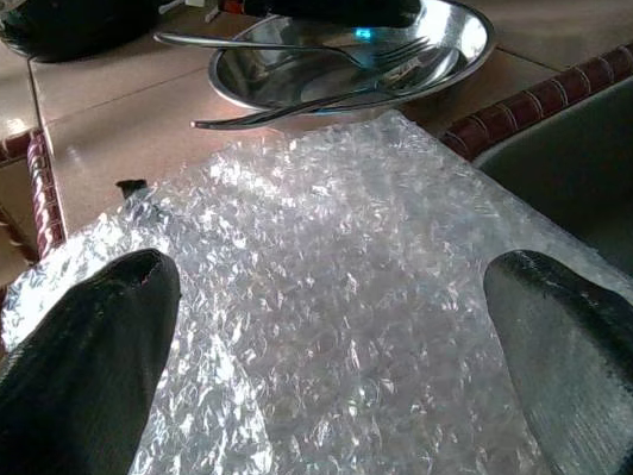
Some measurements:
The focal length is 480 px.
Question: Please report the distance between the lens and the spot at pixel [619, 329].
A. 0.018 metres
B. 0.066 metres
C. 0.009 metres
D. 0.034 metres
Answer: B.

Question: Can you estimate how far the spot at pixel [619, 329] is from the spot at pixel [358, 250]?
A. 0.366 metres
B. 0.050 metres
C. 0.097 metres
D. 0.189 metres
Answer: C.

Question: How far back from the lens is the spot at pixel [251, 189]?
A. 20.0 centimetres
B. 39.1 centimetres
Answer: A.

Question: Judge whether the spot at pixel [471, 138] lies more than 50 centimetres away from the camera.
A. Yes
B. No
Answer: B.

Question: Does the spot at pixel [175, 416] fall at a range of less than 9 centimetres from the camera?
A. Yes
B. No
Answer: B.

